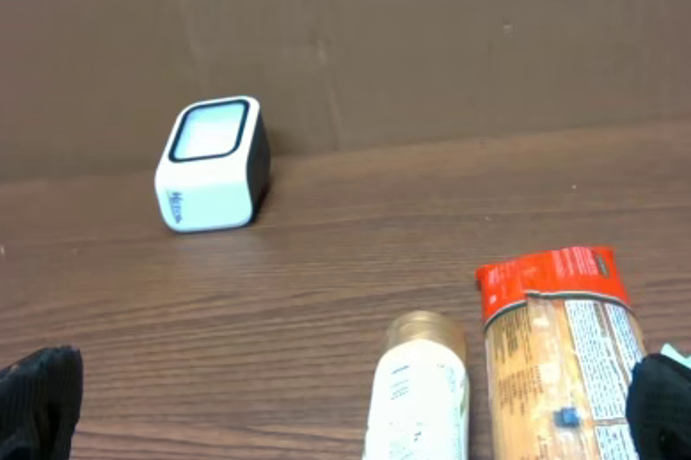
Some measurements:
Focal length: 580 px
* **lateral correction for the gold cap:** Right 34 millimeters.
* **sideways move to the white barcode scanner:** Left 133 millimeters.
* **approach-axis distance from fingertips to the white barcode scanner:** 403 millimeters.
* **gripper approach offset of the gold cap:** 172 millimeters.
